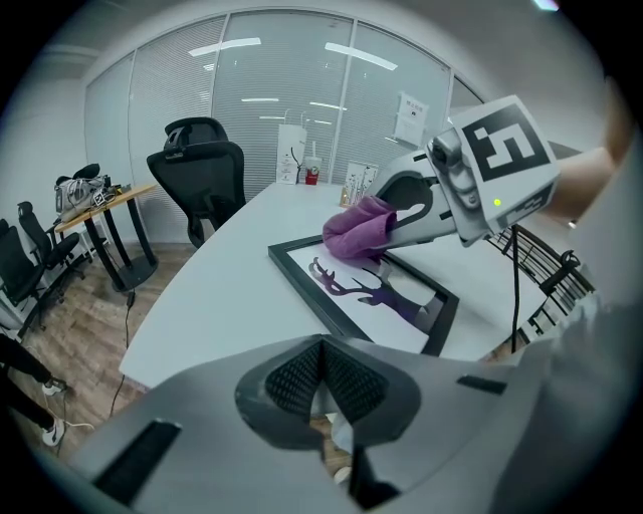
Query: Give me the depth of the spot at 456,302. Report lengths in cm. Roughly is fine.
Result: 15cm
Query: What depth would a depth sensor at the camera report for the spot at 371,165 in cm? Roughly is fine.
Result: 41cm
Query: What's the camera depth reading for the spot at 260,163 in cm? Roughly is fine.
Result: 114cm
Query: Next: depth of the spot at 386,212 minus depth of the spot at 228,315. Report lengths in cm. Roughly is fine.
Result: 4cm
